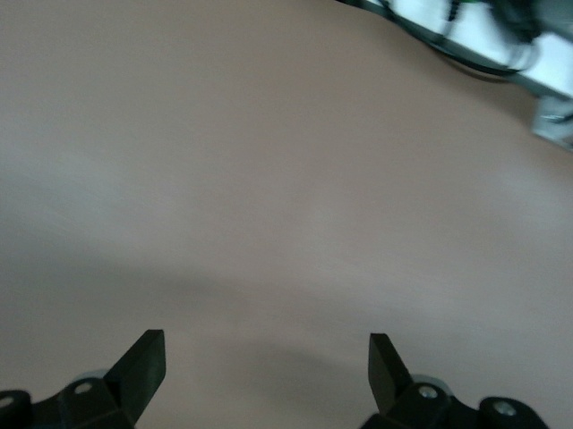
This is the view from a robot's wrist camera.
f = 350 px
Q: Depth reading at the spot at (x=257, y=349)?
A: 26.4 centimetres
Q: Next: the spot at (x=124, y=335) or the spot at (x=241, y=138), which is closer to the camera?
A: the spot at (x=124, y=335)
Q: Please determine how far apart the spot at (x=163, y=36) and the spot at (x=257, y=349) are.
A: 26.7 centimetres
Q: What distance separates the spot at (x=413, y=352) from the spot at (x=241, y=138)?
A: 23.0 centimetres
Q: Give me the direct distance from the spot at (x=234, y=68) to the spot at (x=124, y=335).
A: 22.7 centimetres
